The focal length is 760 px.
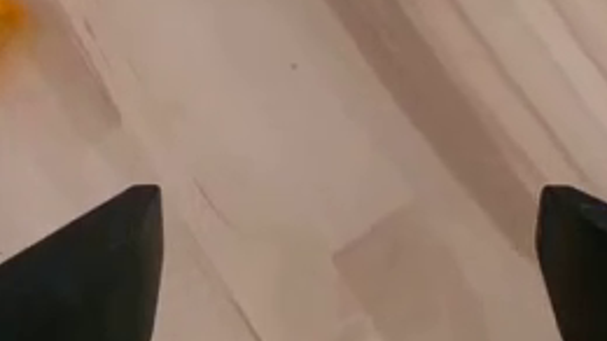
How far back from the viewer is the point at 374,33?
35.6 cm

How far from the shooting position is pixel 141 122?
0.353 meters

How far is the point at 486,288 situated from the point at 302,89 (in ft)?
0.406

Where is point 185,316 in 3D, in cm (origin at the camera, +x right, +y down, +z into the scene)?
(-5.4, 6.5, 35.2)

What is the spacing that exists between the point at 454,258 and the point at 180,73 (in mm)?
152

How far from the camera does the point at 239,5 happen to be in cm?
35.5

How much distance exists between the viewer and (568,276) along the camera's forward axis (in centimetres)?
10.0

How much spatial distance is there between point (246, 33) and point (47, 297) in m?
0.293

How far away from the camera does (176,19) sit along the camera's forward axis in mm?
354

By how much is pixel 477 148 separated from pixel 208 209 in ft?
0.418

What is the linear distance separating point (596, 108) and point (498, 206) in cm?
6.6

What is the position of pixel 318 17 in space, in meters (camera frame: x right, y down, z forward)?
(0.007, -0.073, 0.355)

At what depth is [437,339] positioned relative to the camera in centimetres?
35.4

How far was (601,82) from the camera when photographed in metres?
0.357

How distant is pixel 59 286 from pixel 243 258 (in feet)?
0.920

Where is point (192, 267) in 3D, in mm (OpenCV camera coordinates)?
(-51, 43, 353)

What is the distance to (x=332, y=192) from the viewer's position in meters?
0.354

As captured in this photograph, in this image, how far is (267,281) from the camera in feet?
1.159
